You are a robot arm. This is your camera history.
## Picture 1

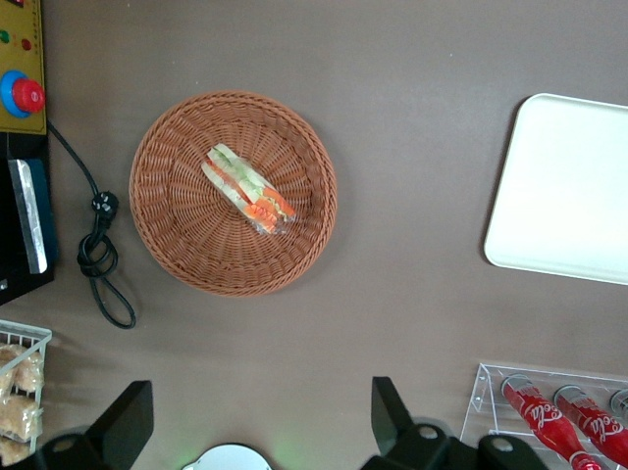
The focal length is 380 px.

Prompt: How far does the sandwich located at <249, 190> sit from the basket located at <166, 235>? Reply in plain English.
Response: Roughly 15.3 cm in a straight line.

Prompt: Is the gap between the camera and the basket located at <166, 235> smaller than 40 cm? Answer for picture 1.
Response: No.

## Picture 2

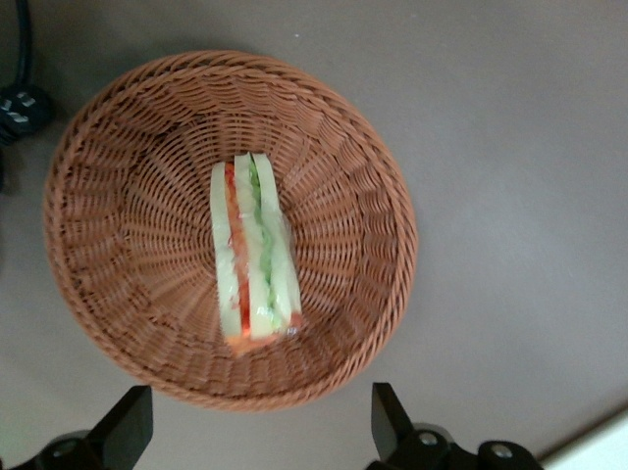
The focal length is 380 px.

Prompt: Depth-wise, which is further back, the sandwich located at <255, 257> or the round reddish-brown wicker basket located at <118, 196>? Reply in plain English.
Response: The round reddish-brown wicker basket, it's more distant.

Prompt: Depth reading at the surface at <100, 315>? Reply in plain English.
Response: About 31.3 cm.

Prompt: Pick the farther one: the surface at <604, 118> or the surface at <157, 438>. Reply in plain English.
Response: That would be the surface at <157, 438>.

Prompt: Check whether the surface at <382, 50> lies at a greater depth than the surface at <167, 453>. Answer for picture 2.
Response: No.

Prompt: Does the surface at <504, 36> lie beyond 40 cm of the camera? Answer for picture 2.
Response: No.

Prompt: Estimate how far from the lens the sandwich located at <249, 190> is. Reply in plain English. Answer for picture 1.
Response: Around 51.6 cm.

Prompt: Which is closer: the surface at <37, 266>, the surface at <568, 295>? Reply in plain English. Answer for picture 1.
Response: The surface at <37, 266>, I think.

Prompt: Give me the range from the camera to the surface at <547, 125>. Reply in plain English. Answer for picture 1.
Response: 56.9 cm from the camera.

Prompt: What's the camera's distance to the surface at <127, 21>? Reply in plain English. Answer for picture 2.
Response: That's 29.8 cm.

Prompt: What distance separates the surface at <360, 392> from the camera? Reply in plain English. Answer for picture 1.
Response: Approximately 65.4 cm.

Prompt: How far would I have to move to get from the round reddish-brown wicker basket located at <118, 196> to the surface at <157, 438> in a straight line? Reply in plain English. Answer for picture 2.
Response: Close to 26.7 cm.

